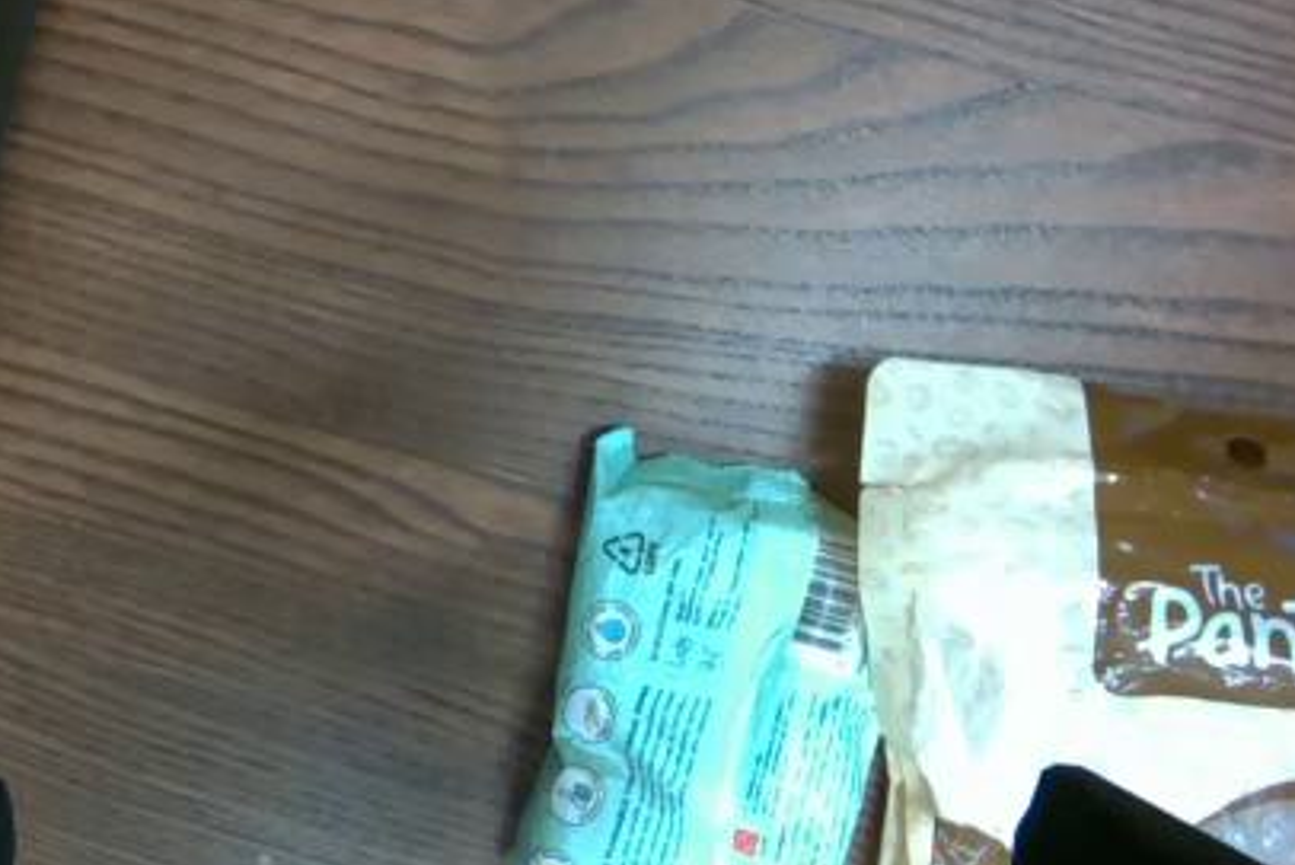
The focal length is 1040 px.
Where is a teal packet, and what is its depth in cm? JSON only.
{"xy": [696, 802], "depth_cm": 22.6}
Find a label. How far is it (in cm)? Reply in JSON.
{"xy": [1283, 588], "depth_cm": 19.6}
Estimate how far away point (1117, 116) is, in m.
0.24
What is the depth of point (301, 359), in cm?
25.3
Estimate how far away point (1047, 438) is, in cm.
20.7
